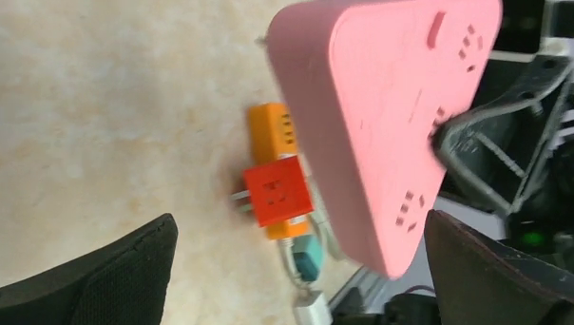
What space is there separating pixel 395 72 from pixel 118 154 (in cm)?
24.7

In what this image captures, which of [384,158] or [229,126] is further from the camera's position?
[229,126]

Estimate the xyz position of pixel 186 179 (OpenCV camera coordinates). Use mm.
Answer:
(-93, 16, 387)

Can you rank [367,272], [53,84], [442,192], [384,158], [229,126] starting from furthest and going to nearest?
[367,272] > [229,126] > [53,84] > [442,192] > [384,158]

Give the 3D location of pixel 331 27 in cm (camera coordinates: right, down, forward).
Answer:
(1.4, -4.2, 12.6)

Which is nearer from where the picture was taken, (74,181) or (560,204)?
(74,181)

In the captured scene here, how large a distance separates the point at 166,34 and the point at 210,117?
9.0 centimetres

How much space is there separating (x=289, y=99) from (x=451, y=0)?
0.272 feet

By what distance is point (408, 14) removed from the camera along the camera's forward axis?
150 mm

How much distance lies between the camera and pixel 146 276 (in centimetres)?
11.6

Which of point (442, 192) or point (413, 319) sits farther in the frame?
point (413, 319)

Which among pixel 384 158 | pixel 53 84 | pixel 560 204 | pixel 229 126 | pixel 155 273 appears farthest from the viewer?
pixel 229 126

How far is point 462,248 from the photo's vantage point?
11.3 cm

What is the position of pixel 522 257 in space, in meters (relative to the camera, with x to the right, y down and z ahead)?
(0.059, 0.024, 0.099)

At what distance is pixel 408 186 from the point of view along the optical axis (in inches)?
7.11

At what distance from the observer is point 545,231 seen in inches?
12.54

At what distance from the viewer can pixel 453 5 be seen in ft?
0.56

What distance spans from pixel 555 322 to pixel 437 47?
125 mm

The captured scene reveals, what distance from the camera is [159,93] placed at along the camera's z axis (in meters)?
0.38

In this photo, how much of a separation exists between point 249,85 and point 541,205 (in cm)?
33.9

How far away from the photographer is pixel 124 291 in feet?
0.33

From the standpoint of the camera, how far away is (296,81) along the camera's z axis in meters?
0.14

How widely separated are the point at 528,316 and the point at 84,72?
0.32 meters
